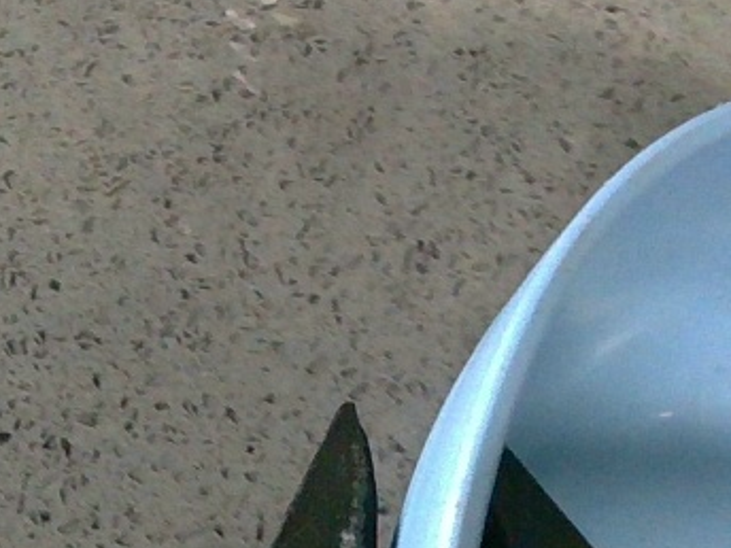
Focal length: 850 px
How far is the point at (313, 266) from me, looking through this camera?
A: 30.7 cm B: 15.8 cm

B

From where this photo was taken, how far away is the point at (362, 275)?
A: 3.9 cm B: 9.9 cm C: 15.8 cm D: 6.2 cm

C

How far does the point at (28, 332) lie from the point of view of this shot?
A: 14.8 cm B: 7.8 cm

A

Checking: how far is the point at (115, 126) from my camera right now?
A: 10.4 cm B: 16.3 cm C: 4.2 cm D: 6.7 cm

B

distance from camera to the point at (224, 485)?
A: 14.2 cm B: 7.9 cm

A

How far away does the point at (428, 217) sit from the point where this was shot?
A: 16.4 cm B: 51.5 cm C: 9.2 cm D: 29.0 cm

A

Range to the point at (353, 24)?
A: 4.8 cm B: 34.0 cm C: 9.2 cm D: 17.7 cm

D

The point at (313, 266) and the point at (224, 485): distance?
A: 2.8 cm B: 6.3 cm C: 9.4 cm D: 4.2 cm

D

